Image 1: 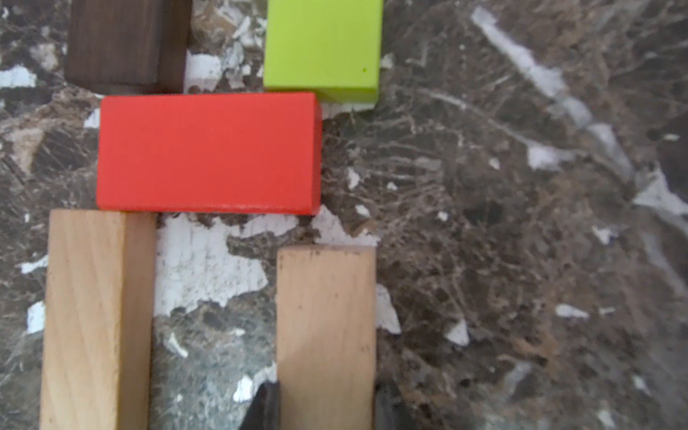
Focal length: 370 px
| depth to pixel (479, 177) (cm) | 10.4 |
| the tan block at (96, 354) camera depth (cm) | 9.9 |
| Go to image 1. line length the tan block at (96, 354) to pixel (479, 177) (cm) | 11.5 |
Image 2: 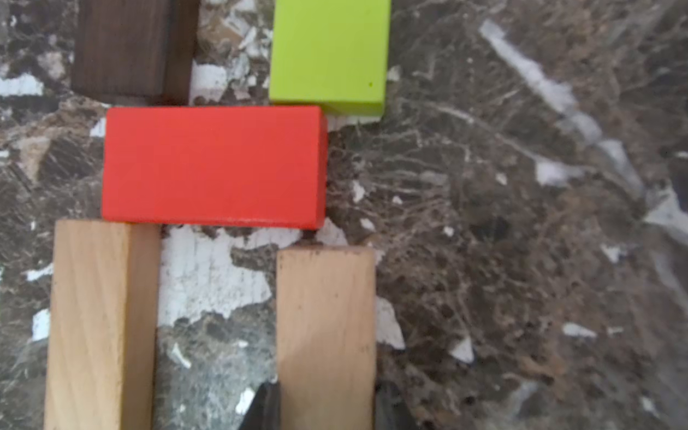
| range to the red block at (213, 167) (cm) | 9.4 |
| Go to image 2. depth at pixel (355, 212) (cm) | 10.6 |
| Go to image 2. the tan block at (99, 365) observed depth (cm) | 10.0 |
